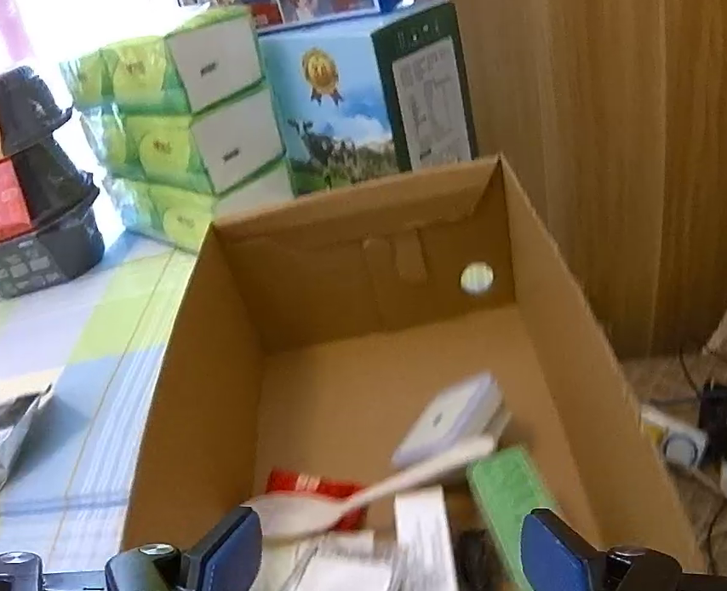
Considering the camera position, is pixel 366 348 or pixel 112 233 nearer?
pixel 366 348

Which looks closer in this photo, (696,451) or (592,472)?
(592,472)

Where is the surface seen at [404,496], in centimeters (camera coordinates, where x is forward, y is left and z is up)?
(33.1, -2.2, -10.7)

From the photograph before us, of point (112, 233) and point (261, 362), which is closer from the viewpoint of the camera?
point (261, 362)

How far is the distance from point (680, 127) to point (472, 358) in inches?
20.48

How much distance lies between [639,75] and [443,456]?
1.986 feet

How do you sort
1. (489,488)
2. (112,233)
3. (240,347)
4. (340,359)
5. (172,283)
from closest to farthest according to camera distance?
(489,488) < (240,347) < (340,359) < (172,283) < (112,233)

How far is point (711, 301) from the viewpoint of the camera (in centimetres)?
91.4

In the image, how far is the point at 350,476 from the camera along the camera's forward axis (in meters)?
0.40

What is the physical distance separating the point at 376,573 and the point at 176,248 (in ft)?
1.76

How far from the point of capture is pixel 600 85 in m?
0.72

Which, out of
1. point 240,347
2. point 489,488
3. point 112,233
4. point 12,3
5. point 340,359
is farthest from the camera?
point 12,3

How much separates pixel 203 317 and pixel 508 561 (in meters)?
0.24

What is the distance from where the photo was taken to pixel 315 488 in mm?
373

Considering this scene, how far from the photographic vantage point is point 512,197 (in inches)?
16.29

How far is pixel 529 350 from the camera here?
45.7cm

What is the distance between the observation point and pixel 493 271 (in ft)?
1.58

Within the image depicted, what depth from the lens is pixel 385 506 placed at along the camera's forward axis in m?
0.37

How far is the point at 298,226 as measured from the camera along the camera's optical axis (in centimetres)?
44.9

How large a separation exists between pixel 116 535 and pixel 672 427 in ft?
2.04

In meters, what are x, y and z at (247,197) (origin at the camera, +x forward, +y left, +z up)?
(0.614, 0.113, 0.097)

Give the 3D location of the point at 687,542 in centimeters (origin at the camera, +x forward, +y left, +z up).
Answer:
(17.7, -10.5, -7.8)

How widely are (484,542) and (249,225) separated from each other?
26.7 centimetres
